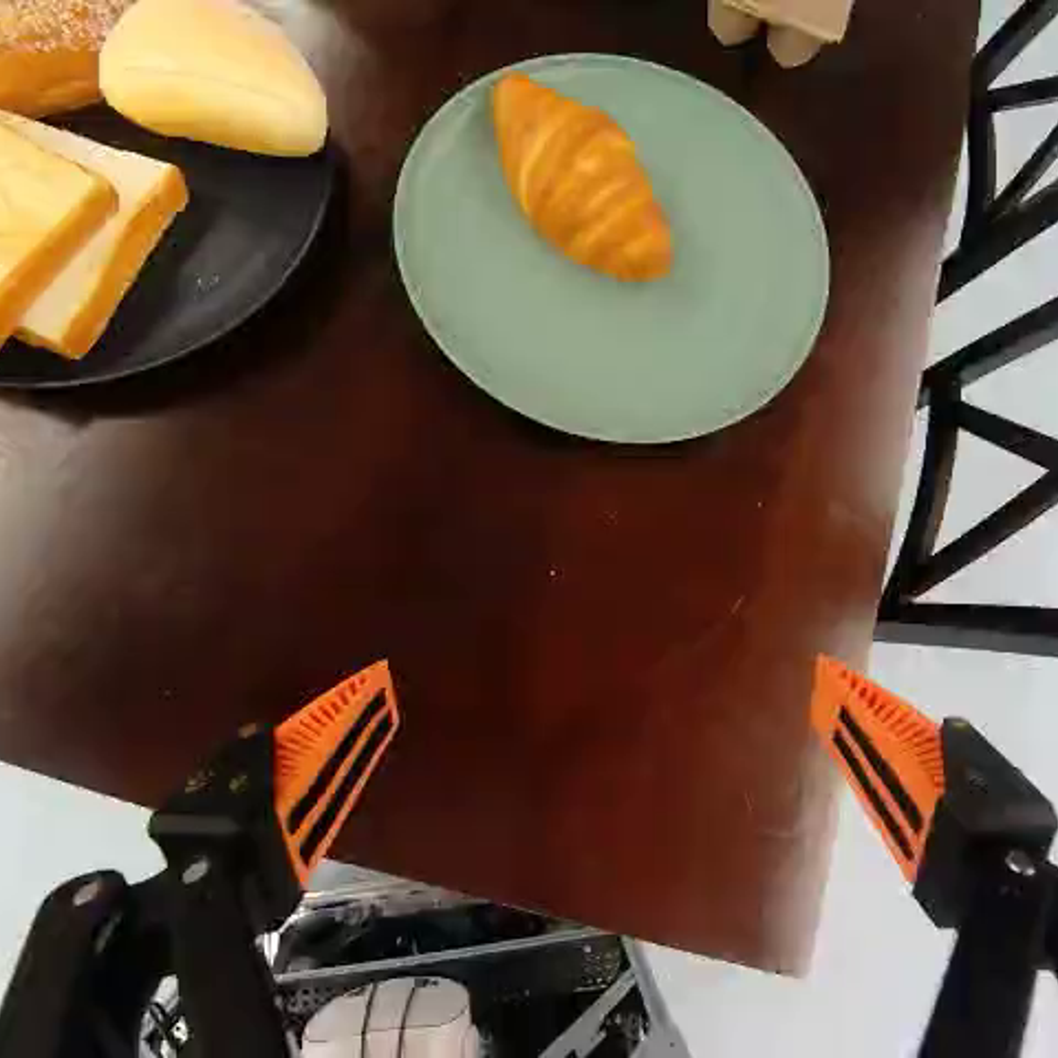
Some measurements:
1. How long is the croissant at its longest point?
Somewhere around 120 mm.
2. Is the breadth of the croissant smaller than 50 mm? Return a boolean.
false
